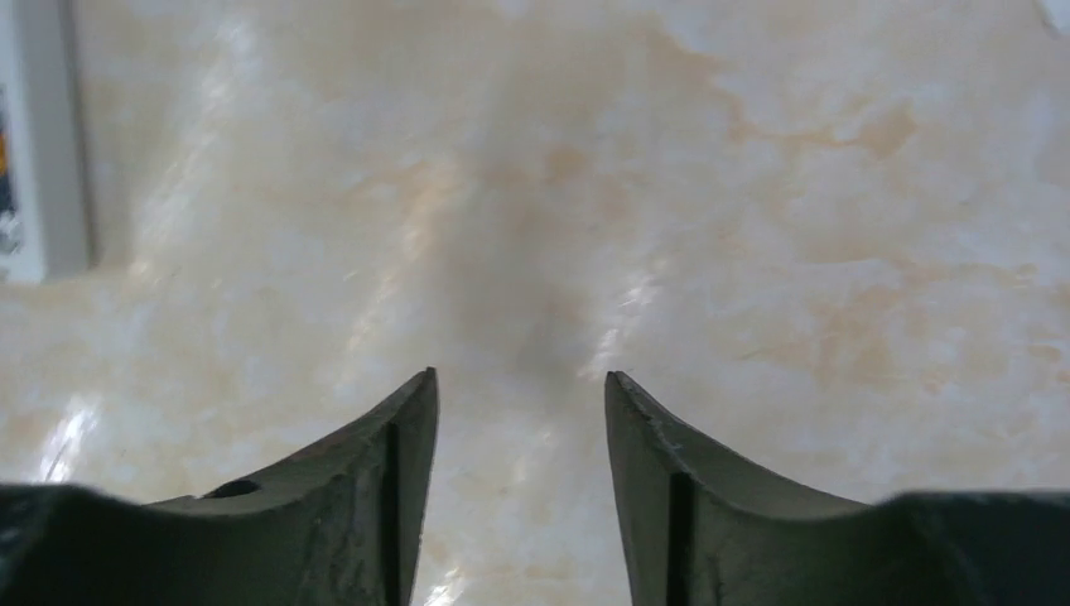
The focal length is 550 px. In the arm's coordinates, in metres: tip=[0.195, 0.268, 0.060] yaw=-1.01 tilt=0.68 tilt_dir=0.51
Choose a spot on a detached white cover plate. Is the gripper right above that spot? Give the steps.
Detached white cover plate: pixel (46, 253)
Where the gripper would land: (516, 338)
Error right in the image ≈ -0.143 m
Error up in the image ≈ 0.032 m
Image right, in the arm's axes = (cos(yaw), sin(yaw)) = (cos(-1.01), sin(-1.01)) = (0.532, -0.847)
Image up, in the arm's axes = (-sin(yaw), cos(yaw)) = (0.847, 0.532)
Move = error right × image right + error up × image up = -0.143 × (0.532, -0.847) + 0.032 × (0.847, 0.532) = (-0.049, 0.138) m
New position = tip + move = (0.195, 0.268) + (-0.049, 0.138) = (0.146, 0.406) m
Length of the move = √((-0.049)² + 0.138²) = 0.146 m
Lined up (within 0.02 m)? 0.146 ≥ 0.02, so no
